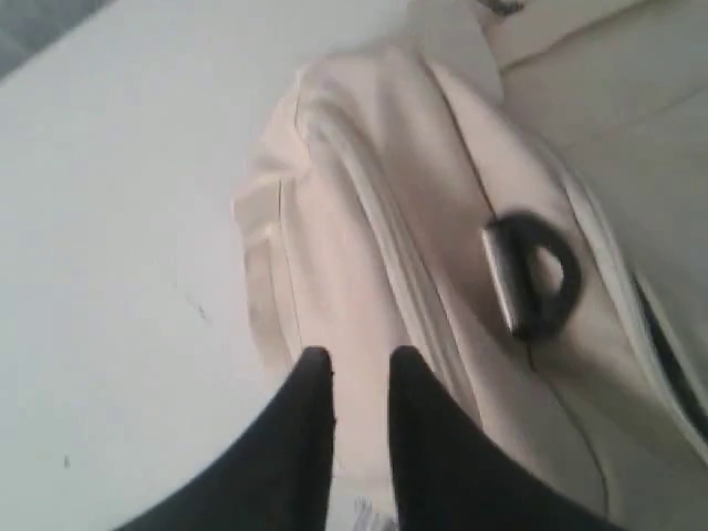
The spot at pixel (177, 76) appears at a camera distance of 44.5 cm.
From the lens, the spot at pixel (251, 324) is about 35.4 cm away.
The spot at pixel (212, 56) and the spot at pixel (251, 324) are 23.0 cm apart.
